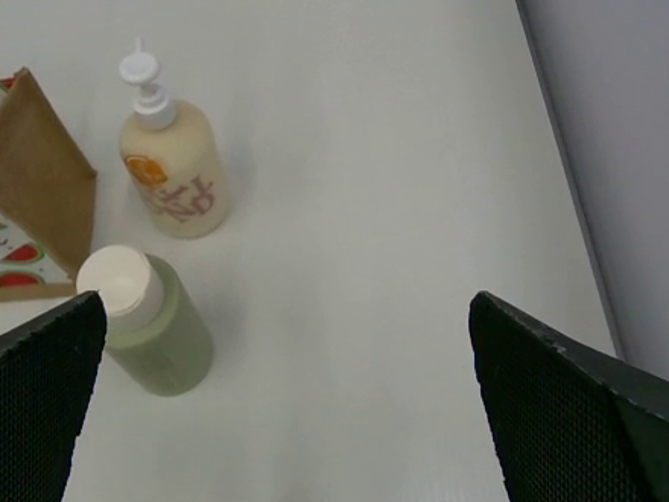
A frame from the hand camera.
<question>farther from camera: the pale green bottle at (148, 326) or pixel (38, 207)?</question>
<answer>Pixel (38, 207).</answer>
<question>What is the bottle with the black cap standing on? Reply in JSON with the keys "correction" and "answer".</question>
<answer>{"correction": "No bottle here has a black cap; the caps or tops are white.", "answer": "The bottles stand on a plain pale surface."}</answer>
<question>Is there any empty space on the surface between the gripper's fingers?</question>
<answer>Yes, there is.</answer>
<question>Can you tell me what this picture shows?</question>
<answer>Between two dark, textured gripper fingers, a cream pump bottle and a pale green bottle with a white cap stand on a whitish surface, with a brown-edged object with red watermelon-like pictures at the left.</answer>
